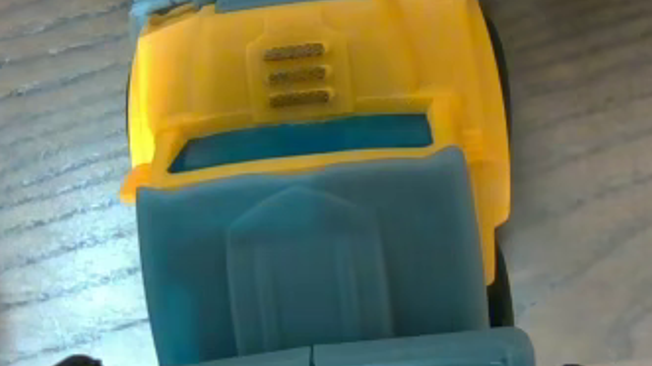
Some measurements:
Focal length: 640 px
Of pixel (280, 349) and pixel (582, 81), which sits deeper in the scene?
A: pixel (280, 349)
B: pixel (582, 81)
B
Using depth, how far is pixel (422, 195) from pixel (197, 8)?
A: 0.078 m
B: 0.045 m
B
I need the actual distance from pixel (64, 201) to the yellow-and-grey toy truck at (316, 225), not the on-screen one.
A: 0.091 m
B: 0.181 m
A
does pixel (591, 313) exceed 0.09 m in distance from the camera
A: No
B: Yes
B
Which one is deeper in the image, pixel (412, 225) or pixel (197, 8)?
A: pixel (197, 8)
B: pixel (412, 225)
A
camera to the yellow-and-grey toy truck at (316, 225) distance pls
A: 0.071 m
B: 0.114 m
A
